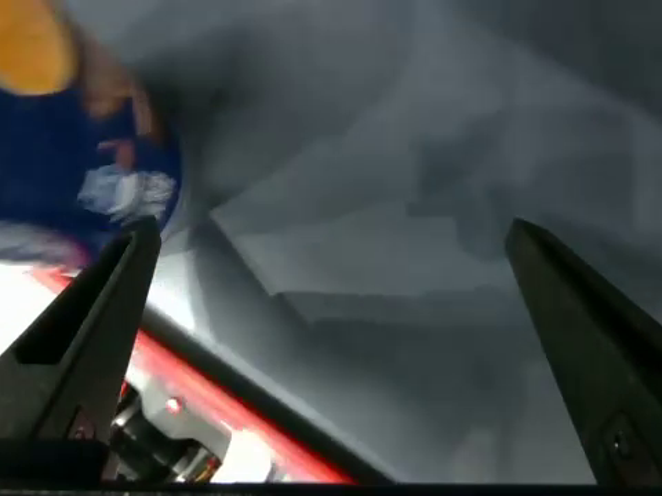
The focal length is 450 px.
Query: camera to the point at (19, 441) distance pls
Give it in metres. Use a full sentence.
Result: The point at (19, 441) appears at a camera distance of 0.059 m.
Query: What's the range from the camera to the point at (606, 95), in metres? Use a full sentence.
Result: Along the camera's viewing axis, the point at (606, 95) is 0.142 m out.
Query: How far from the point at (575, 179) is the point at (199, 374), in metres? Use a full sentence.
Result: The actual distance between the point at (199, 374) and the point at (575, 179) is close to 0.131 m.
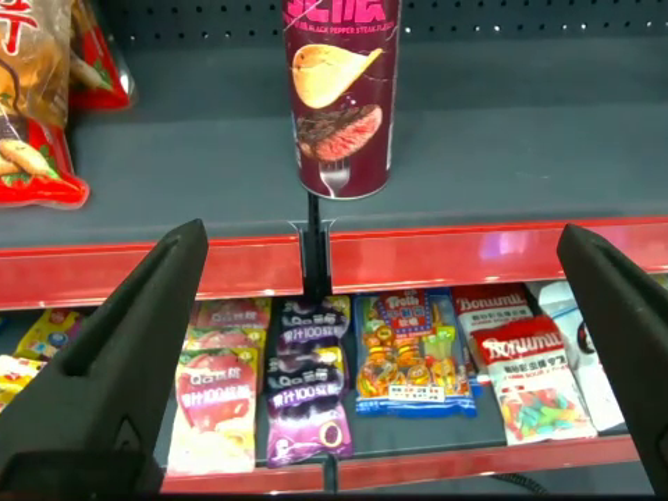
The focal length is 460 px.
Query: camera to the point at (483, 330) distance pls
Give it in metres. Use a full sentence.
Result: The point at (483, 330) appears at a camera distance of 0.692 m.
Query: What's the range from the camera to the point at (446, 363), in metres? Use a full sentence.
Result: Along the camera's viewing axis, the point at (446, 363) is 0.647 m out.
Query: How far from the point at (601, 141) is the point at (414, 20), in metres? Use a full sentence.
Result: The actual distance between the point at (414, 20) and the point at (601, 141) is close to 0.223 m.
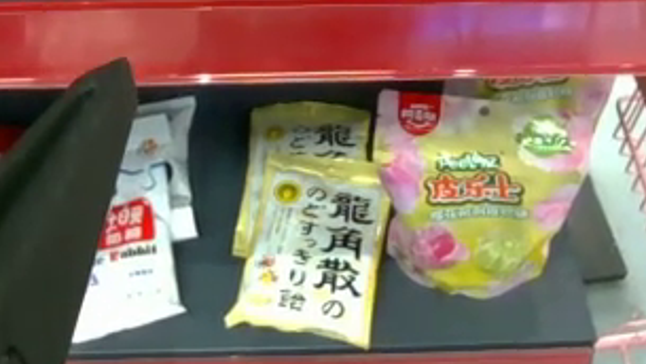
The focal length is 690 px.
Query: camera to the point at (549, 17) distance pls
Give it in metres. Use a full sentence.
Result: The point at (549, 17) appears at a camera distance of 0.306 m.
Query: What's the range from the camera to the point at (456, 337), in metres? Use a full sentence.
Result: Along the camera's viewing axis, the point at (456, 337) is 0.658 m out.
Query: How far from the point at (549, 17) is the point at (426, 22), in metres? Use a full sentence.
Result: The actual distance between the point at (426, 22) and the point at (549, 17) is close to 0.057 m.
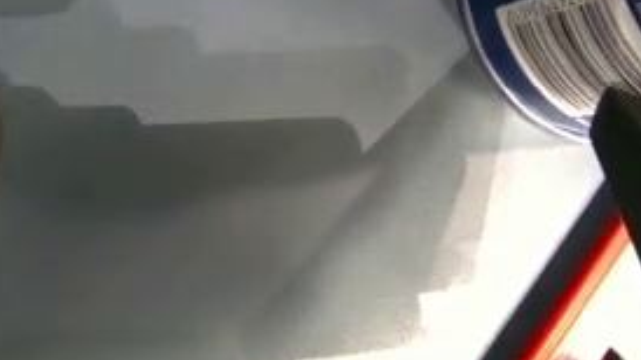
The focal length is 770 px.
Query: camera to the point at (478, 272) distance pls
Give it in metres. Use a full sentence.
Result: The point at (478, 272) appears at a camera distance of 0.167 m.
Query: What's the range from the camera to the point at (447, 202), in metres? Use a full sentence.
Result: Along the camera's viewing axis, the point at (447, 202) is 0.164 m out.
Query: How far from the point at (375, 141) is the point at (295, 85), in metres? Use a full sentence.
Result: The actual distance between the point at (295, 85) and the point at (375, 141) is close to 0.020 m.
